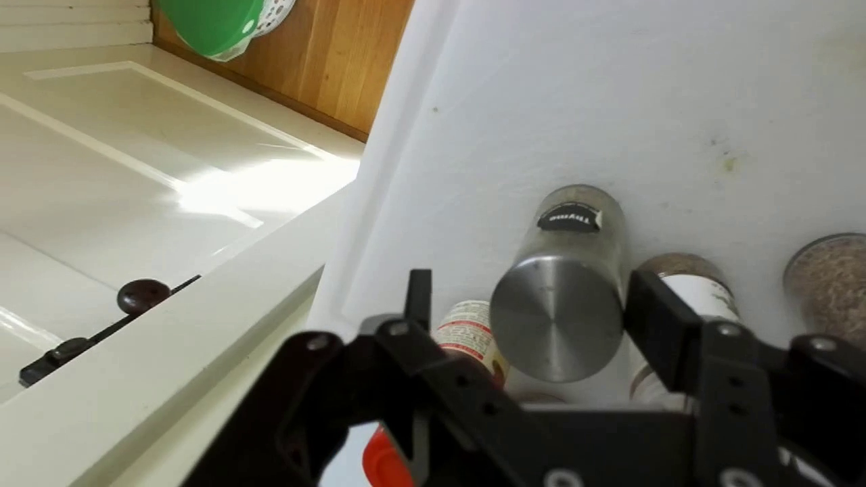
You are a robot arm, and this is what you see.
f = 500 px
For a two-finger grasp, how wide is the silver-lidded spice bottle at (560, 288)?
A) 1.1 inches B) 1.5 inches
B

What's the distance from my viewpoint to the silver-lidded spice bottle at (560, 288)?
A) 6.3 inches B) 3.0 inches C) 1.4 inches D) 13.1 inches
A

